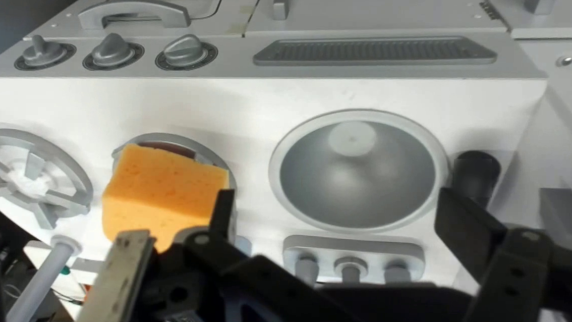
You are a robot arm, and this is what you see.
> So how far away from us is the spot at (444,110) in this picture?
It's about 29.4 centimeters away.
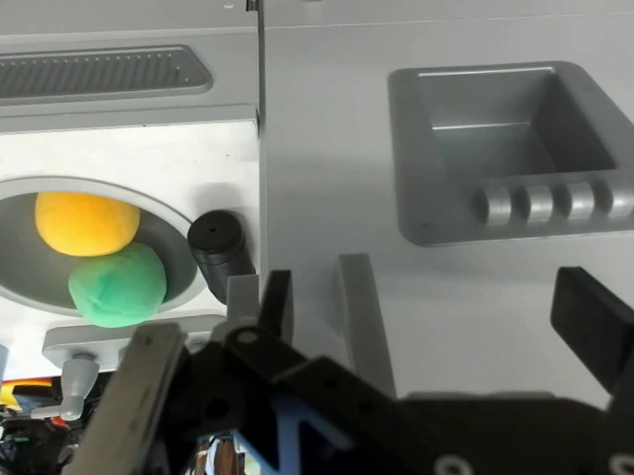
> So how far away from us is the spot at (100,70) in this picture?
It's about 27.3 centimeters away.
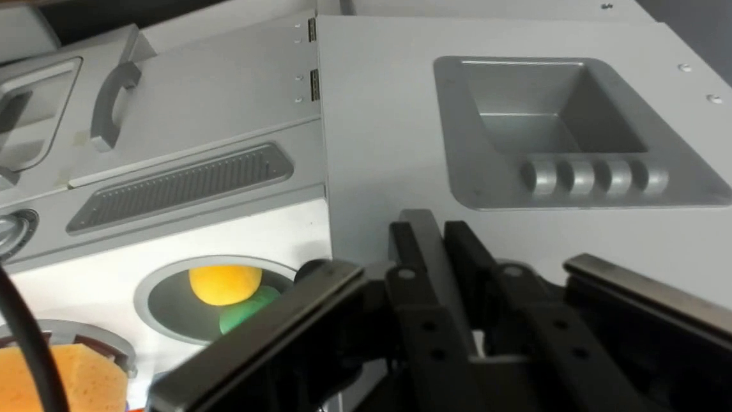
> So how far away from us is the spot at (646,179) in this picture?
It's about 20.3 centimeters away.
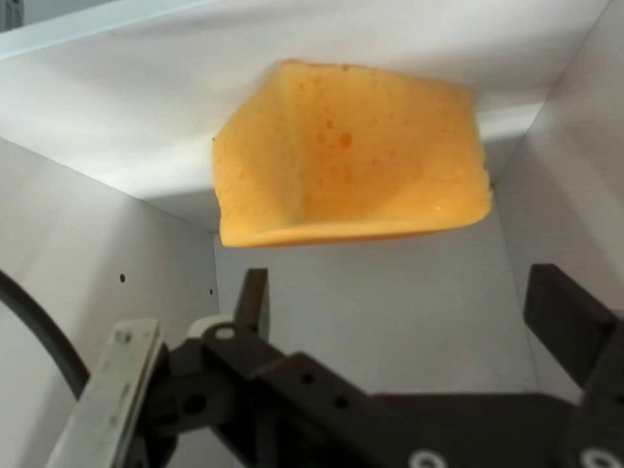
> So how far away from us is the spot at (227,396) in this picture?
It's about 11.4 centimeters away.
